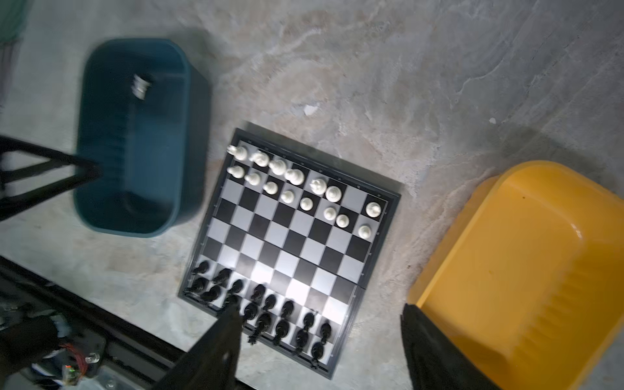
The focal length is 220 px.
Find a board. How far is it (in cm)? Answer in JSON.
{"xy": [280, 248], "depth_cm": 30.5}
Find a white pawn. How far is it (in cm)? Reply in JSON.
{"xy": [235, 171], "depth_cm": 30.2}
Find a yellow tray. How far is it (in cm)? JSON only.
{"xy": [518, 287], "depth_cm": 28.1}
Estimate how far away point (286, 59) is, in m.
0.331
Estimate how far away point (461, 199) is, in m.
0.295
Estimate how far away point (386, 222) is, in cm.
28.6
